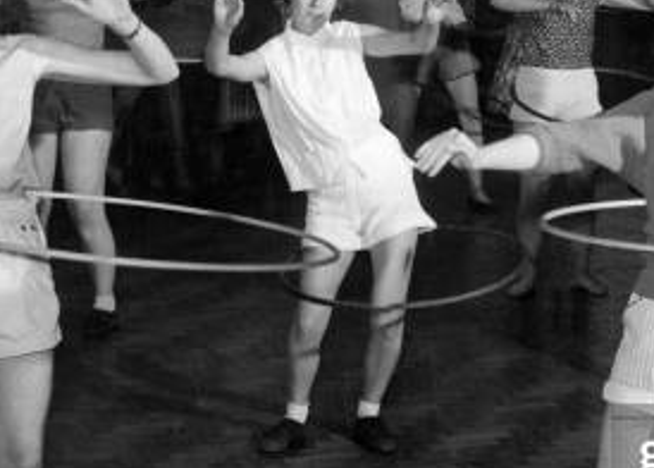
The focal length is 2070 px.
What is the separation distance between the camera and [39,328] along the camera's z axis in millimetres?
4597

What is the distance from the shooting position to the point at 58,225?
406 inches

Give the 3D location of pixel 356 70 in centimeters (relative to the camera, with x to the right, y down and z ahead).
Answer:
(9, -50, 637)

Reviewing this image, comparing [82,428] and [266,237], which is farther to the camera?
[266,237]

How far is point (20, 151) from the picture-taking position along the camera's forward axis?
4.67 meters

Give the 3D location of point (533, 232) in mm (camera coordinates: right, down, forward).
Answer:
(842, -6, 8442)

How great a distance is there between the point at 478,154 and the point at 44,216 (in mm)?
3951

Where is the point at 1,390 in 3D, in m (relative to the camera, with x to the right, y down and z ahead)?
(-0.71, 0.34, 4.59)

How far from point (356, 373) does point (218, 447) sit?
1.00 m

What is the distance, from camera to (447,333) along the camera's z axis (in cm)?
809

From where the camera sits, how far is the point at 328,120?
247 inches

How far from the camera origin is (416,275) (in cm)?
908

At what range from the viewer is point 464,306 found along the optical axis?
8.54m

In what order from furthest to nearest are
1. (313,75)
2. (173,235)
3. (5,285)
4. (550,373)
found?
1. (173,235)
2. (550,373)
3. (313,75)
4. (5,285)

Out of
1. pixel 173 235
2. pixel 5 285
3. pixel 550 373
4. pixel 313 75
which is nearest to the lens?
pixel 5 285

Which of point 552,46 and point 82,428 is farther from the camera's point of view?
point 552,46

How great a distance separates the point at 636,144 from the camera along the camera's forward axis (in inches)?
162

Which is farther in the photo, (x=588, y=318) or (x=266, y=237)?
(x=266, y=237)

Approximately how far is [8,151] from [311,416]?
2.55 m

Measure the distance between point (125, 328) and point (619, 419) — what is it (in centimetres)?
437

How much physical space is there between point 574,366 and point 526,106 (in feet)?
3.73

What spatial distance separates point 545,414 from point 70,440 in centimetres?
158

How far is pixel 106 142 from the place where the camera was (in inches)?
315
